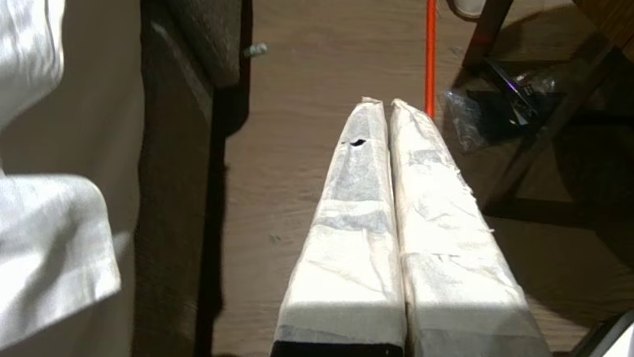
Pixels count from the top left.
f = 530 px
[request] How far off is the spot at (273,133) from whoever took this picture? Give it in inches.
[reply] around 31.8 in
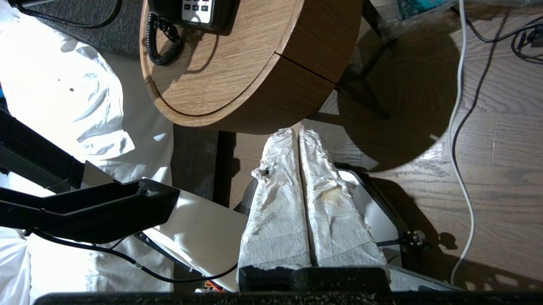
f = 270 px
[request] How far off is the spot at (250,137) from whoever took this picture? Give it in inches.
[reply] around 45.7 in
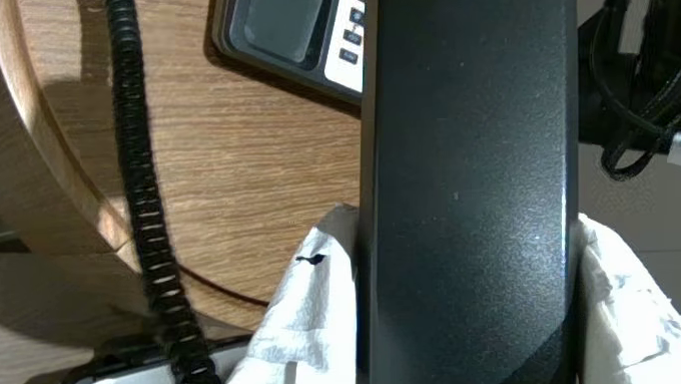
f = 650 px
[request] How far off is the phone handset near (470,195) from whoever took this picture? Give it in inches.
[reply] around 4.6 in
